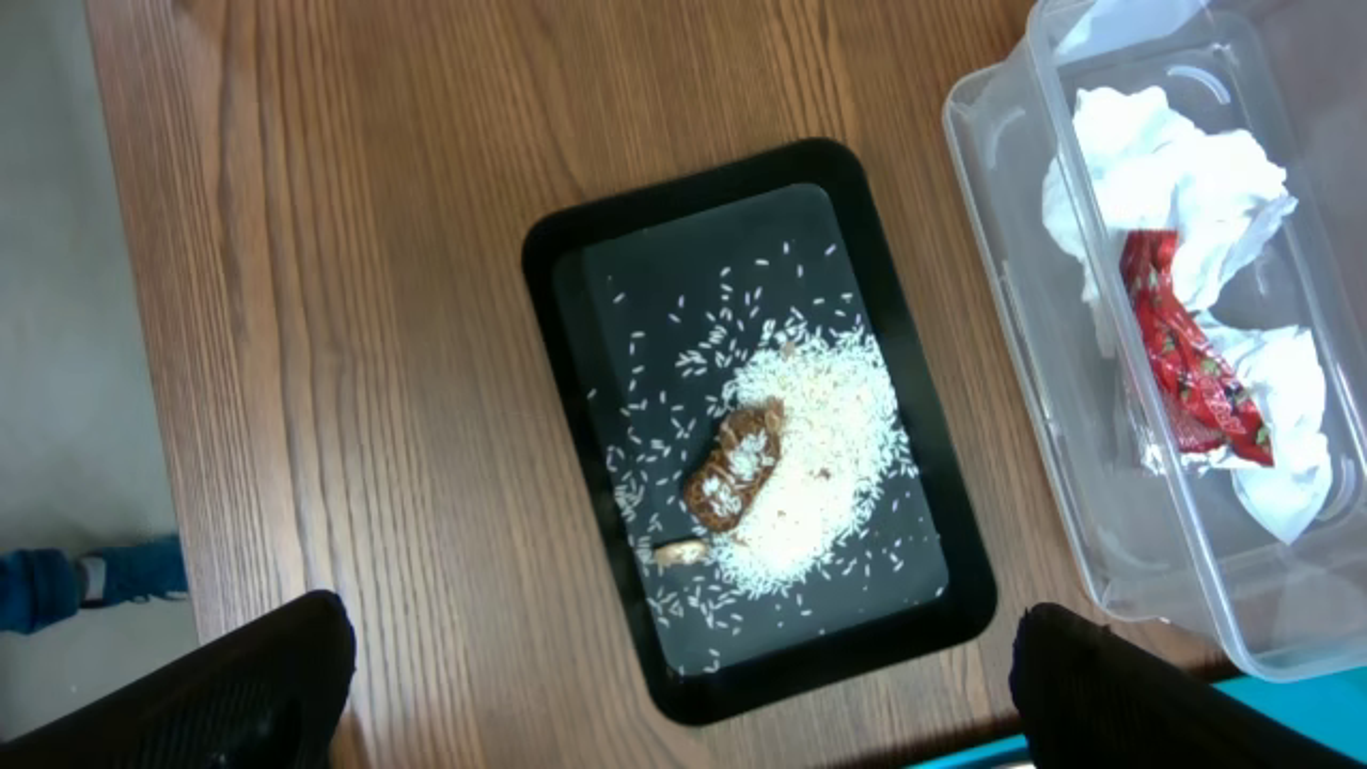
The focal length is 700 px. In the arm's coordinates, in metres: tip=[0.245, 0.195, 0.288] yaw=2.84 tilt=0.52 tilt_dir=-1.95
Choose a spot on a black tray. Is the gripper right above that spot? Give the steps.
Black tray: at (629, 253)
Spot straight below the gripper: (660, 482)
Offset right in the image ≈ -0.020 m
Offset up in the image ≈ 0.130 m
Image right, in the arm's axes = (cos(yaw), sin(yaw)) = (cos(2.84), sin(2.84)) = (-0.955, 0.297)
Image up, in the arm's axes = (-sin(yaw), cos(yaw)) = (-0.297, -0.955)
Move = offset right × image right + offset up × image up = -0.020 × (-0.955, 0.297) + 0.130 × (-0.297, -0.955) = (-0.020, -0.130) m
Target = tip + move = (0.245, 0.195) + (-0.020, -0.130) = (0.225, 0.065) m
Length of the move = √((-0.020)² + (-0.130)²) = 0.132 m
Lined up (within 0.02 m)? 0.132 ≥ 0.02, so no
